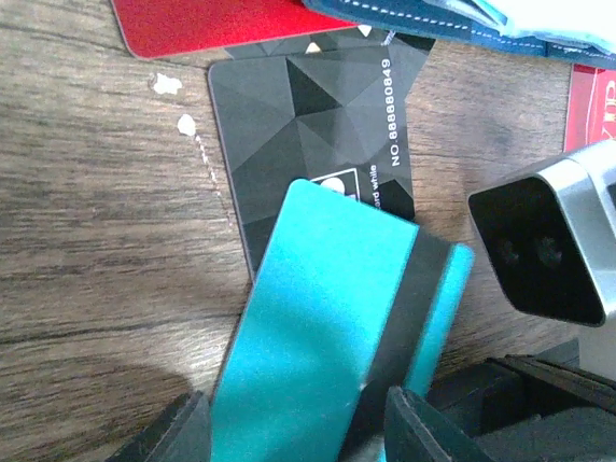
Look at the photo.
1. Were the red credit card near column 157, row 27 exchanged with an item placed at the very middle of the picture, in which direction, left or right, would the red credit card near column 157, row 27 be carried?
Right.
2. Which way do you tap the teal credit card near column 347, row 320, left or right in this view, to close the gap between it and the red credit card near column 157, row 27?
Left.
